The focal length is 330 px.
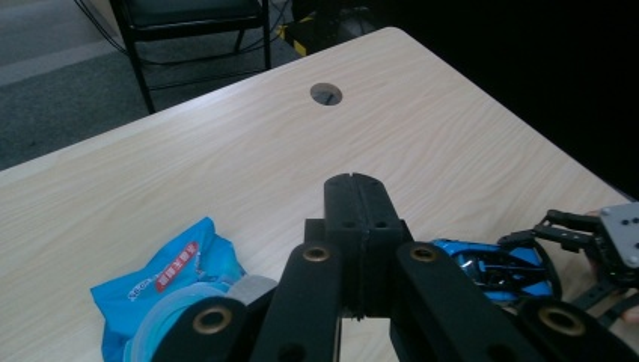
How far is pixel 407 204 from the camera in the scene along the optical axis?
0.404m

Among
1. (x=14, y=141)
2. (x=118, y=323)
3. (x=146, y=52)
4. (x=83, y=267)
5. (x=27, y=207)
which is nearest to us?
(x=118, y=323)

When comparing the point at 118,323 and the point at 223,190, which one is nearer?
the point at 118,323

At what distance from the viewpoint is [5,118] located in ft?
3.712

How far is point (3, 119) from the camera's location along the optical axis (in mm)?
1126

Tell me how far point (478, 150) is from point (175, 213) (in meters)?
0.416

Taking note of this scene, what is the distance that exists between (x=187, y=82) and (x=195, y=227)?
116.7cm

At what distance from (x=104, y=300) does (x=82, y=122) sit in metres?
1.193

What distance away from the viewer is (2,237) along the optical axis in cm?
30.4

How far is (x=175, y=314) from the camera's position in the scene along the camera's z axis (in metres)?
0.226

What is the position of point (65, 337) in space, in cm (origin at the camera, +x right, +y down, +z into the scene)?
(-21.2, 13.0, 27.1)

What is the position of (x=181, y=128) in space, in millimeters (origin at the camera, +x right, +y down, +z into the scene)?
(-173, -65, 408)

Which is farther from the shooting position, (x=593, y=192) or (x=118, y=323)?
(x=593, y=192)

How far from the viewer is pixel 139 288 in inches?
10.17

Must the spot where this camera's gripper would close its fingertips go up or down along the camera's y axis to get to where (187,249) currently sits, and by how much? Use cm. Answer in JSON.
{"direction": "down", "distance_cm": 5.1}

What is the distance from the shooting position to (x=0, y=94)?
1181 mm

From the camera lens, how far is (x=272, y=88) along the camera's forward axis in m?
0.476

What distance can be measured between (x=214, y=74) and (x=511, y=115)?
1.182 m

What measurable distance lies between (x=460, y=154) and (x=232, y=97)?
331mm

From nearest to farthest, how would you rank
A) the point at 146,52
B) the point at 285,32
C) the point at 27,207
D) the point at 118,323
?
the point at 118,323 → the point at 27,207 → the point at 146,52 → the point at 285,32

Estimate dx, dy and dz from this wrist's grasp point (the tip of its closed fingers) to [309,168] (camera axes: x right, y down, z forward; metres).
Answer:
(-0.022, -0.024, 0.296)

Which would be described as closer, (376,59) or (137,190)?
(137,190)

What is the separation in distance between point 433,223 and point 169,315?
11.71 inches

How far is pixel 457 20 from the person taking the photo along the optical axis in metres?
0.854

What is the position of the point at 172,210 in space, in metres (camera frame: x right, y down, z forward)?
(-0.157, 0.031, 0.348)

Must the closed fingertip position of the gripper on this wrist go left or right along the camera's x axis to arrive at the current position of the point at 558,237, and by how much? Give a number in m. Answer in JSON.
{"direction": "right", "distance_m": 0.246}

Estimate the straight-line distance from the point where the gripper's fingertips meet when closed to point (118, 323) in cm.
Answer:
22.7
